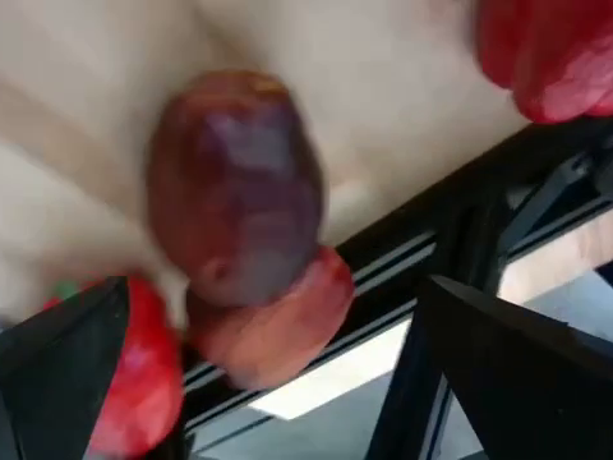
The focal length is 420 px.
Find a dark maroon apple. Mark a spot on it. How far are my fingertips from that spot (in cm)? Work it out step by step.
Where the fingertips would meet: at (285, 302), depth ≈ 10.9 cm
Dark maroon apple: at (231, 170), depth ≈ 12.0 cm
Forward = object depth - fingertip depth = 12.0 - 10.9 = 1.1 cm
Right of the fingertips ≈ -1.4 cm
Down from the fingertips ≈ -3.6 cm
Total distance = √(forward² + right² + down²) = √(1.1² + (-1.4)² + (-3.6)²) = 4.0 cm
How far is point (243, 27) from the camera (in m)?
0.140
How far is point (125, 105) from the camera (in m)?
0.151
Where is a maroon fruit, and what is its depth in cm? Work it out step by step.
Location: (263, 340)
Edge pixels: (197, 349), (352, 299)
Size in the image = √((352 - 197)² + (349 - 299)²) = 163 px
Real size ≈ 7.1 cm
Depth = focal length × real size / size in the image = 420 × 7.1 / 163 = 18.3 cm
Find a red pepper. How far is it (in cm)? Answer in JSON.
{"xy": [567, 50], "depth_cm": 11.5}
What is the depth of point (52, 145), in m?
0.157
